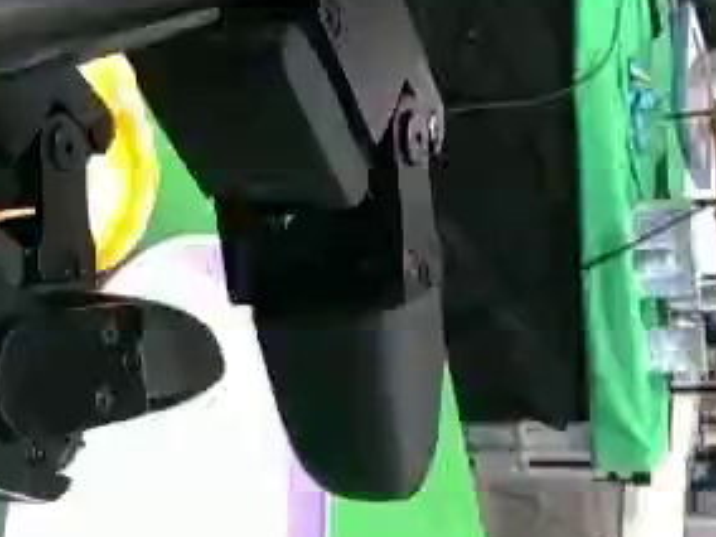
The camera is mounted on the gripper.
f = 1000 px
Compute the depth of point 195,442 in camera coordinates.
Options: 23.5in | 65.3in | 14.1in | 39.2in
14.1in
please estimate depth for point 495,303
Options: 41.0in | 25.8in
41.0in
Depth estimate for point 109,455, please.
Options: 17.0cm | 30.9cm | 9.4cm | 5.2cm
30.9cm
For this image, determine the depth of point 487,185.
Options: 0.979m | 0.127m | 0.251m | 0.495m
0.979m
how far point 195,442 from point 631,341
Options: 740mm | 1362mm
740mm
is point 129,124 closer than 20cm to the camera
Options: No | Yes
No
